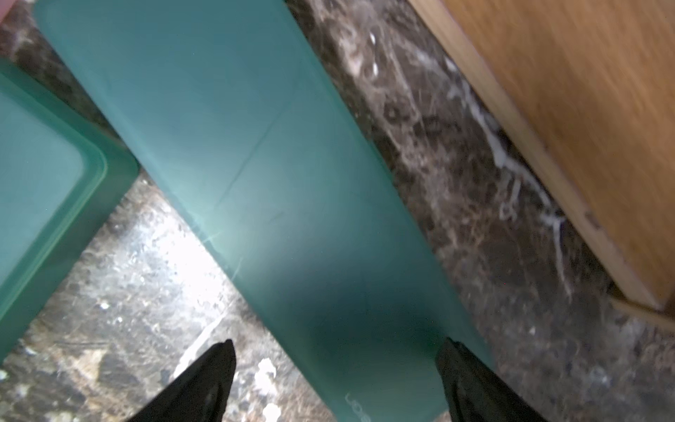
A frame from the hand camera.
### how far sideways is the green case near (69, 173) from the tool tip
0.09m left

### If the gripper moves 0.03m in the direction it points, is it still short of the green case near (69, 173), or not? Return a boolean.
False

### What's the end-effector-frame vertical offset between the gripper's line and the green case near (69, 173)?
0.06m up

